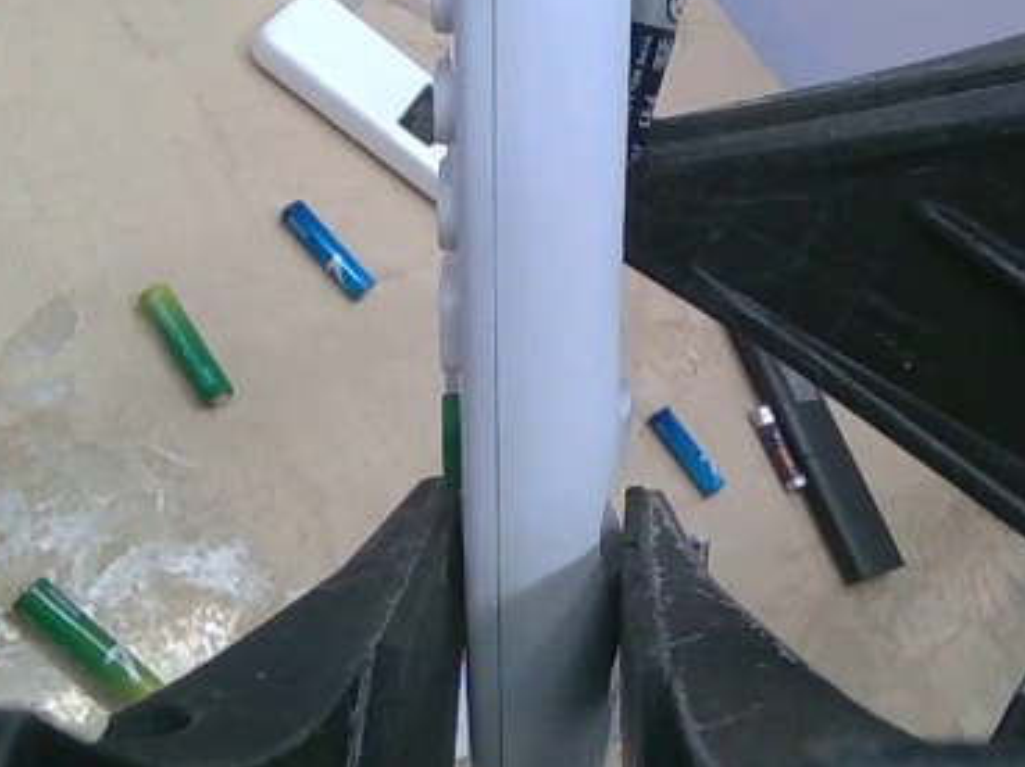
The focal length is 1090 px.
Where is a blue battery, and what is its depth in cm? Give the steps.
Position in the image: (329, 251)
Edges: (287, 207), (366, 292)
Size in the image = √((366 − 287)² + (292 − 207)²) = 116 px
True size ≈ 4.3 cm
Depth = focal length × true size ÷ size in the image = 1090 × 4.3 ÷ 116 = 40.4 cm
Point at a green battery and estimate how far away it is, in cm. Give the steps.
Position in the image: (162, 307)
Edges: (149, 287), (222, 402)
Size in the image = √((222 − 149)² + (402 − 287)²) = 136 px
True size ≈ 4.5 cm
Depth = focal length × true size ÷ size in the image = 1090 × 4.5 ÷ 136 = 36.1 cm
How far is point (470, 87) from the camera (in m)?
0.102
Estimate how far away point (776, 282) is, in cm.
12.7
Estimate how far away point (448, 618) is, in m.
0.123
